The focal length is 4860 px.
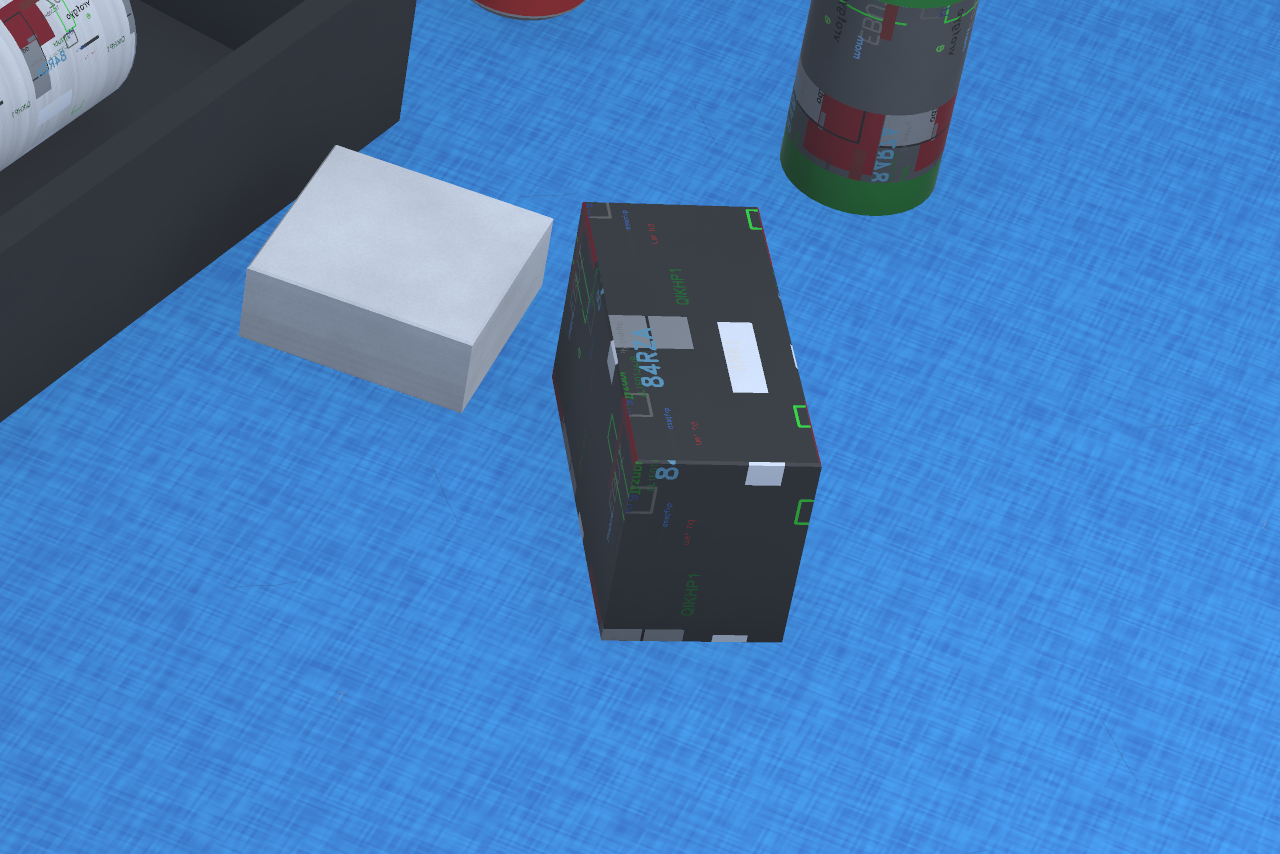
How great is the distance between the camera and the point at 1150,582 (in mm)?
1606

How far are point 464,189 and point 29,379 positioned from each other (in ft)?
0.562

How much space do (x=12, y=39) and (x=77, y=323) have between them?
10.4cm

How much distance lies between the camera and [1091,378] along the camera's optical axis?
1683 mm

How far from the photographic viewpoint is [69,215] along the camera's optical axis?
1557 mm

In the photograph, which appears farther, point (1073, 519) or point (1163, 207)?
point (1163, 207)

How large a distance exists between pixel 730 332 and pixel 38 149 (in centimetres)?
28.3

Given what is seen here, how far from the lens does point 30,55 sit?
1.632 m

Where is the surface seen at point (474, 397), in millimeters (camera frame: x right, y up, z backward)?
(-55, 10, -1627)

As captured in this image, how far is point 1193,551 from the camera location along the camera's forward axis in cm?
162.1

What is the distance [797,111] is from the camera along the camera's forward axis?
5.671ft

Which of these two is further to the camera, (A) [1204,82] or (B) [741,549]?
(A) [1204,82]

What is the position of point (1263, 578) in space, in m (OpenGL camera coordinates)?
(0.207, -0.050, -1.616)

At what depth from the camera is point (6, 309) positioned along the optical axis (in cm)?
155.0

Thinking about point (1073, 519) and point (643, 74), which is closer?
point (1073, 519)

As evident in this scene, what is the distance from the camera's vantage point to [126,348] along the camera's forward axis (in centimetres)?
162.0

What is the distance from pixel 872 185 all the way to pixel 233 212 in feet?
0.760
